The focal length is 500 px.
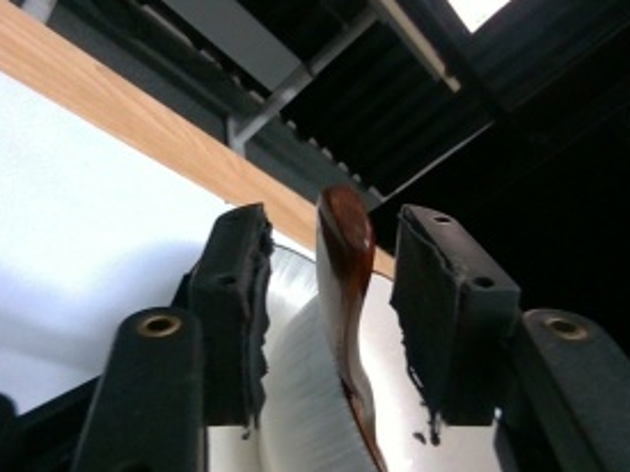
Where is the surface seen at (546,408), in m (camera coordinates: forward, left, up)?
(0.062, -0.028, -0.021)

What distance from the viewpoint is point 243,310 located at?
0.256 ft

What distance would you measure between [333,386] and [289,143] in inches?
83.58

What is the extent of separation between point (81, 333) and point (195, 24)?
155.1cm

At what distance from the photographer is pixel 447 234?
0.09 m

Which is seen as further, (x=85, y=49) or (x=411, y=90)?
(x=411, y=90)

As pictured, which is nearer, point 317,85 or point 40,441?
point 40,441

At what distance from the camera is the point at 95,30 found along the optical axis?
1.49 metres

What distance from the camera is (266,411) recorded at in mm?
167

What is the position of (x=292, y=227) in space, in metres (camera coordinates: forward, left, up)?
(0.396, 0.019, 0.006)

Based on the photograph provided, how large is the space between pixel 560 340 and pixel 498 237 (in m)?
1.38

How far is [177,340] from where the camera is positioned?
0.07 metres

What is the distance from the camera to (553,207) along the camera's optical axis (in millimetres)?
1312

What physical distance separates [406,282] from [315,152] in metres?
2.36

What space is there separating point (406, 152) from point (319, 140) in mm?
462

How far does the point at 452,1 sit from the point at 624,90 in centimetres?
56.1

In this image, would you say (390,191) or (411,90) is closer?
(411,90)

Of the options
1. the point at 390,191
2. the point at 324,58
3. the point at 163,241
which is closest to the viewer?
the point at 163,241

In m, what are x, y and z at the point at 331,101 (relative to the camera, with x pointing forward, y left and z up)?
(2.227, -0.069, 0.599)

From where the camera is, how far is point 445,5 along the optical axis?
5.017ft

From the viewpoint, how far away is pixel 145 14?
6.001 feet

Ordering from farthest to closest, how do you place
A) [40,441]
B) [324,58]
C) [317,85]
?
[317,85] → [324,58] → [40,441]

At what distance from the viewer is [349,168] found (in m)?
2.54
